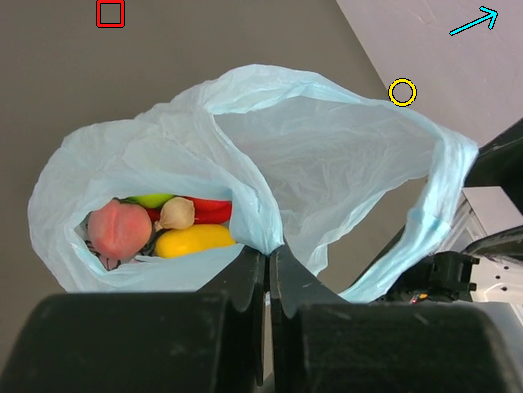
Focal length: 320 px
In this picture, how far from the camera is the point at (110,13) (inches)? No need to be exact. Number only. 19
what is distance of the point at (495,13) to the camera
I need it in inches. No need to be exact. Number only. 23
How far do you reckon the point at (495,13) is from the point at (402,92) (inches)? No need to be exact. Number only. 9
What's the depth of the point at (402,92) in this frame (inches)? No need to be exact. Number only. 31
